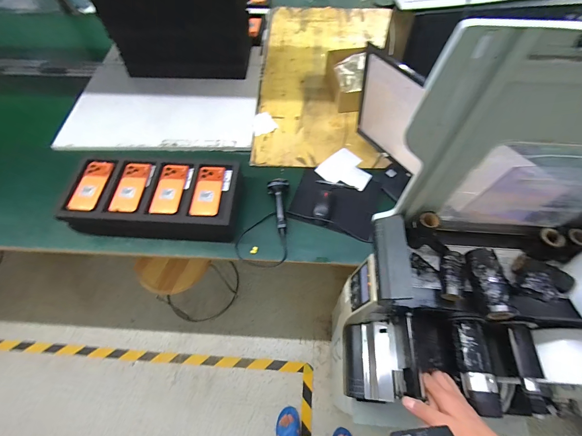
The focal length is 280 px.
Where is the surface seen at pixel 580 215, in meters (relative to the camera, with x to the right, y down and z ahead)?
(0.513, -0.005, 0.500)

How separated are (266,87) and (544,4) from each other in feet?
2.736

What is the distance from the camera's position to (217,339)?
1365 millimetres

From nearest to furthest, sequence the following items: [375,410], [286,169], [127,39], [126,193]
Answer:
[375,410]
[126,193]
[286,169]
[127,39]

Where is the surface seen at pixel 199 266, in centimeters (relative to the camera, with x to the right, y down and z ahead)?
(-36.3, 19.1, 111.9)

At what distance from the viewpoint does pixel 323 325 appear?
138.9 centimetres

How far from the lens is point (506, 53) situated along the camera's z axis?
0.885 ft

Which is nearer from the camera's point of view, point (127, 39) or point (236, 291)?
point (127, 39)

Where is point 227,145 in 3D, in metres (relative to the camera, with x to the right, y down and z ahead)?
(-0.219, -0.250, 0.973)

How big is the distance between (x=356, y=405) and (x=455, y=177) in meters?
0.654

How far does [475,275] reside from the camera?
0.480 m

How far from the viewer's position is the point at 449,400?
424 mm

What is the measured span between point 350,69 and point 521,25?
907 mm

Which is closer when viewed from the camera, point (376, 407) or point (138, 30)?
point (376, 407)

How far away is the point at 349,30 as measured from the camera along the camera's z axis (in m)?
1.340

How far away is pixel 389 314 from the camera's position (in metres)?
0.580

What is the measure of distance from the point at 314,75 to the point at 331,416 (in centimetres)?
145.2

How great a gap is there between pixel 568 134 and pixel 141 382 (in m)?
1.674

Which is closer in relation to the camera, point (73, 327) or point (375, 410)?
point (375, 410)

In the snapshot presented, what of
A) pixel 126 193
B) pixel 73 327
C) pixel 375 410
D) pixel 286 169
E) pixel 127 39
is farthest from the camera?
pixel 73 327

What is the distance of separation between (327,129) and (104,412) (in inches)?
61.57

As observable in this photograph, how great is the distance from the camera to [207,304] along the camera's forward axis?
1486 millimetres

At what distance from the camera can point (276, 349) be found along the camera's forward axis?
1.359 m
